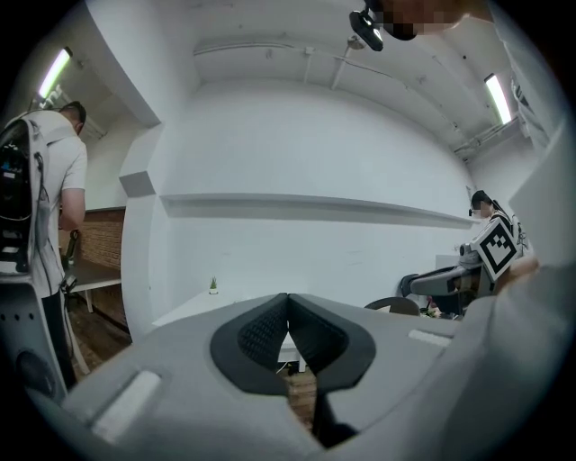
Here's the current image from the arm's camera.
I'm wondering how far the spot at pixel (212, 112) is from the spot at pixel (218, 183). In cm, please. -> 89.9
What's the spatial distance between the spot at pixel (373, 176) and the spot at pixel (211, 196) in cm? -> 143.6
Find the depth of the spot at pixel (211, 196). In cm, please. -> 99.0
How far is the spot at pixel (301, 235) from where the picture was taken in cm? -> 111.0
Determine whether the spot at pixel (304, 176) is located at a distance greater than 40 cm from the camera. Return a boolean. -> True
